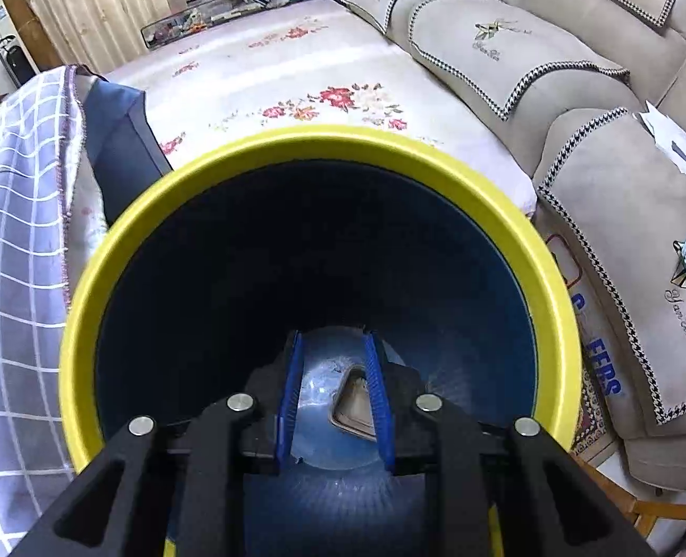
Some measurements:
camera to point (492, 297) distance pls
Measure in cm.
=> 14.8 cm
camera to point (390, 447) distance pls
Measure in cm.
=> 6.9 cm
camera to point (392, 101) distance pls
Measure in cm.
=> 90.2 cm
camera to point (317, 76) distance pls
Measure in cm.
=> 101.5 cm
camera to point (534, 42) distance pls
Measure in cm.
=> 56.8 cm
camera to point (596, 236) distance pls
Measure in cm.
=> 50.7 cm
